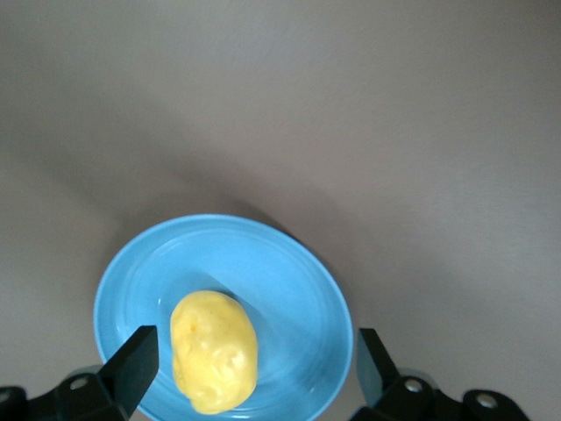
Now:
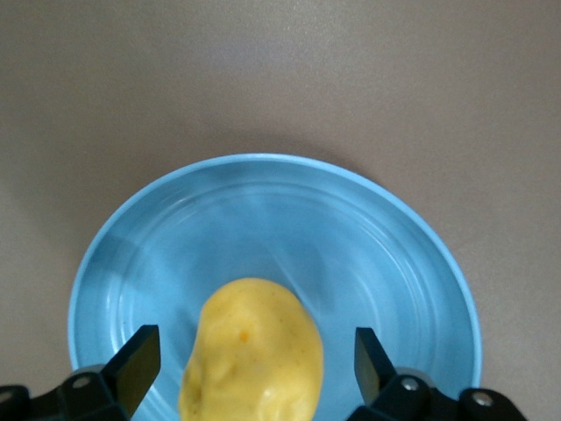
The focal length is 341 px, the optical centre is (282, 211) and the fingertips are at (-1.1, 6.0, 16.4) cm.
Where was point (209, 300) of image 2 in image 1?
[177, 306]
